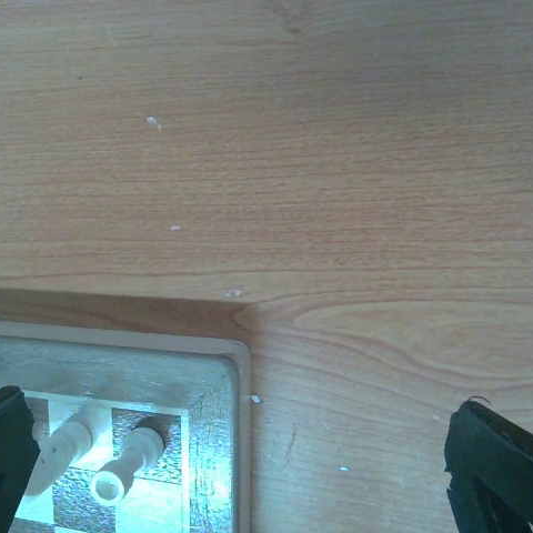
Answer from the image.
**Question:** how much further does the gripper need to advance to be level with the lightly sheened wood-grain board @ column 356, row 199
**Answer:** The lightly sheened wood-grain board @ column 356, row 199: 96 millimeters.

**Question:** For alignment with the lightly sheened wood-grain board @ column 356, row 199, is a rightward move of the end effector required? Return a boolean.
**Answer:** true

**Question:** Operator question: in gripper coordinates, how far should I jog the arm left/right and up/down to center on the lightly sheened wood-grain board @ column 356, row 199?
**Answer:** Move 44 millimeters to the right and 21 millimeters up.

